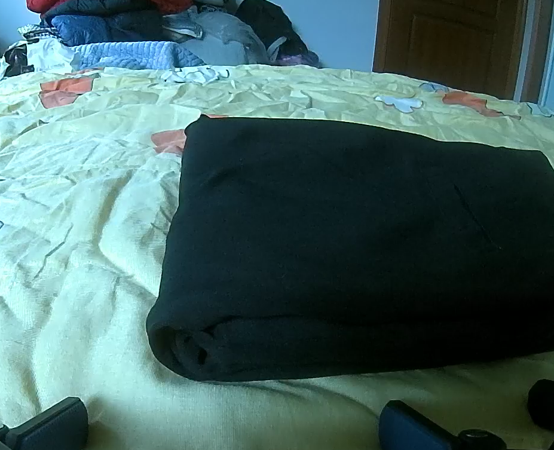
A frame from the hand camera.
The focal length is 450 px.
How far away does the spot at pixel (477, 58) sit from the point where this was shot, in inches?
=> Roughly 90.5 in from the viewpoint.
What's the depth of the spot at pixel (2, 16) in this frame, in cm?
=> 212.8 cm from the camera.
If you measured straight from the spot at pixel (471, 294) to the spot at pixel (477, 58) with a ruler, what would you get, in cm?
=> Estimated: 261.6 cm.
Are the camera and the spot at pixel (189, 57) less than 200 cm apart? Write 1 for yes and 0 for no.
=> 1
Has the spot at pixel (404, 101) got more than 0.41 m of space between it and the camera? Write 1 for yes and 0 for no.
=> 1
